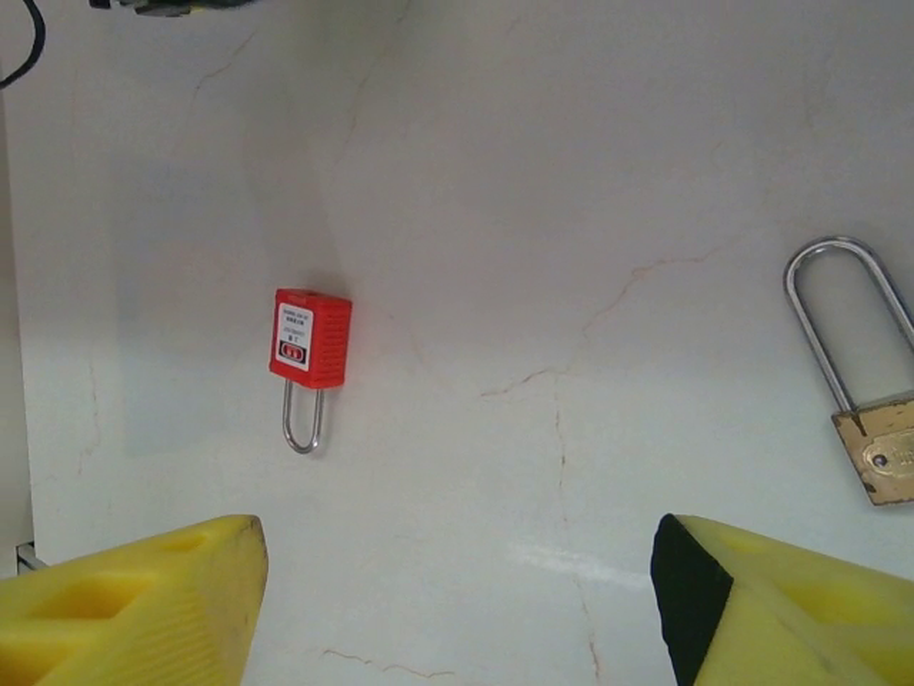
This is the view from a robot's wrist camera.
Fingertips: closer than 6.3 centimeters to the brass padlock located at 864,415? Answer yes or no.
no

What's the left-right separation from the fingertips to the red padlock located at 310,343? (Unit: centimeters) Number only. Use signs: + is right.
-7.4

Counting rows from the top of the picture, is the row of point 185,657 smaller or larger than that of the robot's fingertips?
larger

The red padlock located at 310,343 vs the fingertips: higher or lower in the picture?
higher

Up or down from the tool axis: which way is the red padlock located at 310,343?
down

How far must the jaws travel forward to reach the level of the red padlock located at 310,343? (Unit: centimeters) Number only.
17.7

